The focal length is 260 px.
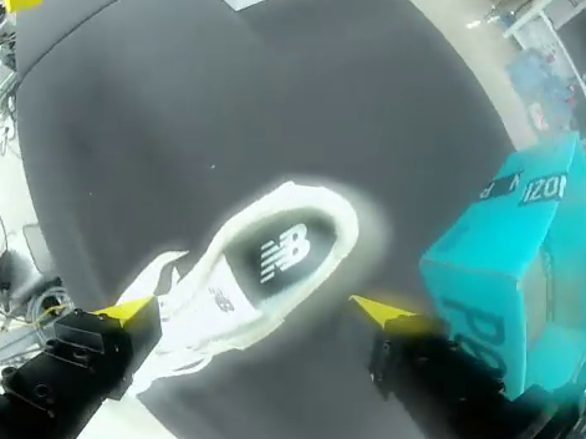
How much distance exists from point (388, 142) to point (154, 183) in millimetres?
275

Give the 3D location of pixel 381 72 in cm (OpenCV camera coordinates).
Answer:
(12.3, -18.9, 29.5)

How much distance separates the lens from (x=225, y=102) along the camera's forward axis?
10.58 inches

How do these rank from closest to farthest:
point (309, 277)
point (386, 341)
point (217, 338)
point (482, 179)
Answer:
point (386, 341) → point (217, 338) → point (309, 277) → point (482, 179)

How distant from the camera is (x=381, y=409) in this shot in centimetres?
28.8

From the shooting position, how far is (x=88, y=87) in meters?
0.246

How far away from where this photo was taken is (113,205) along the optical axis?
251 millimetres

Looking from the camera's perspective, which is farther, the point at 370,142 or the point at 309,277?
the point at 370,142

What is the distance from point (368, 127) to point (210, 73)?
0.199 meters

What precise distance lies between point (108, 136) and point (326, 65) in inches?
11.23

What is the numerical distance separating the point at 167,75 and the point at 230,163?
146 mm

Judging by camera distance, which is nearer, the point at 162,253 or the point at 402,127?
the point at 162,253

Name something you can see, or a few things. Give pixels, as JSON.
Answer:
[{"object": "shoe", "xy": [241, 277]}]

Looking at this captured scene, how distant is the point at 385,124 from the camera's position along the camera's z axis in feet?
0.958

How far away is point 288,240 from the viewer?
0.754ft

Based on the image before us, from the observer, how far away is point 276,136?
275 mm

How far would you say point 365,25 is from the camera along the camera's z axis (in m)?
0.295

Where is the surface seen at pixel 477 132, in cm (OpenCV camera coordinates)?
(28.9, -12.5, 31.4)
